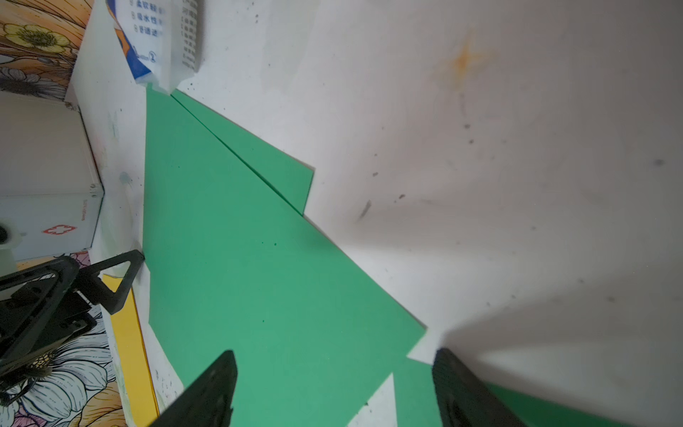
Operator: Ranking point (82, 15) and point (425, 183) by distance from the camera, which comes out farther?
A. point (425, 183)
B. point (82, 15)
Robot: B. point (82, 15)
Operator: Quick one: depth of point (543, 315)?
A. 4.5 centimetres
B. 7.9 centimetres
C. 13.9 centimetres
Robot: B. 7.9 centimetres
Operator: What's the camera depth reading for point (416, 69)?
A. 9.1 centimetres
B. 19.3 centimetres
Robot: A. 9.1 centimetres
